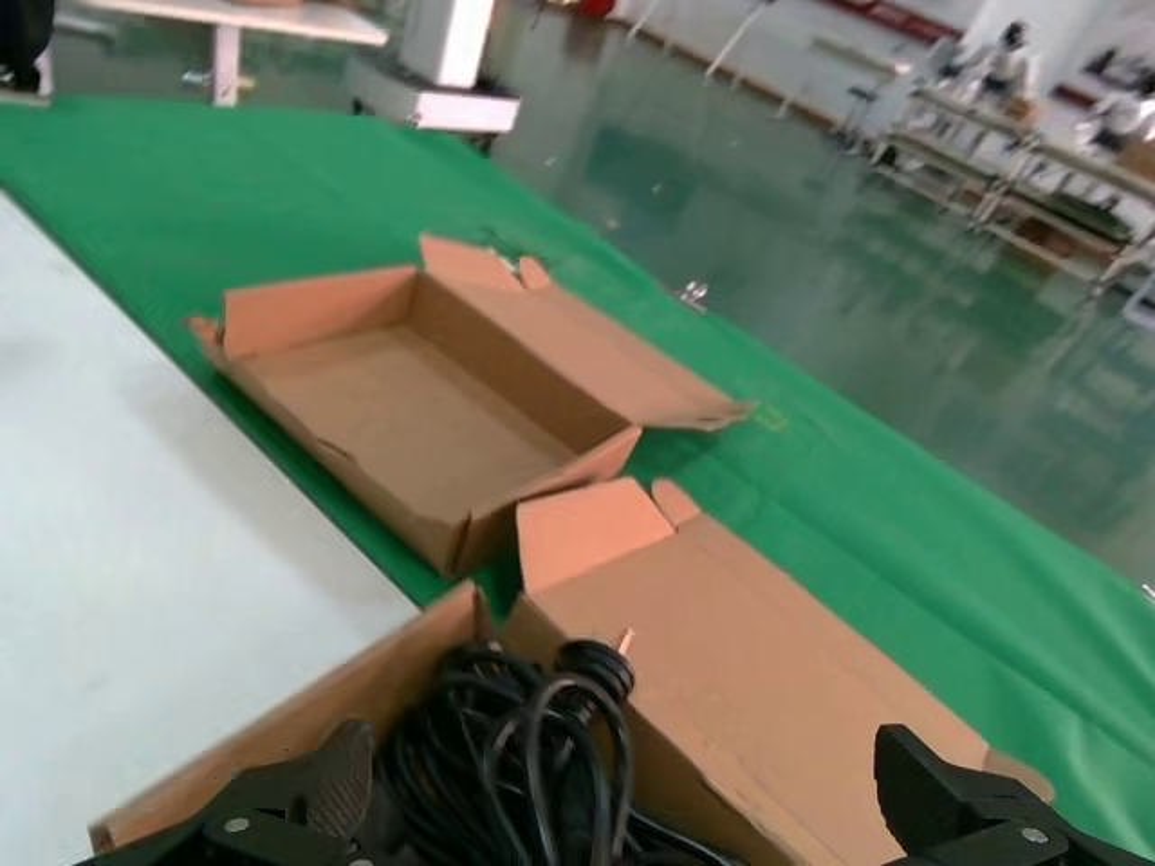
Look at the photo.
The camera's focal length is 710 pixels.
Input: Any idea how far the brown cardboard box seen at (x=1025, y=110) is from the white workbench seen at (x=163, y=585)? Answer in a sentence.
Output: It comes to 672.4 cm.
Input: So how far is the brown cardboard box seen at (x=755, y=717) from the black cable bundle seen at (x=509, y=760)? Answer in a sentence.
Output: That's roughly 13.7 cm.
